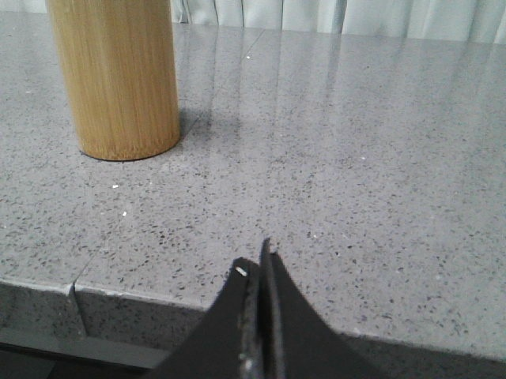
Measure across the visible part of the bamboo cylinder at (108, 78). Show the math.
Real size ≈ 7.6 cm
Edges: (64, 82), (174, 73)
Size in pixels = √((174 - 64)² + (82 - 73)²) = 110 px
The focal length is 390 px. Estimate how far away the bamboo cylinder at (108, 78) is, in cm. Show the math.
Distance from the camera = focal length × real size / size in pixels = 390 × 7.6 / 110 = 26.9 cm
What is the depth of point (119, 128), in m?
0.278
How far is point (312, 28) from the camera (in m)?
0.715
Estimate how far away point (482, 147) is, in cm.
33.0
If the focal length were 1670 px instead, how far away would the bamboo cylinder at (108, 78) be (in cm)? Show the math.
Distance from the camera = focal length × real size / size in pixels = 1670 × 7.6 / 110 = 115.4 cm
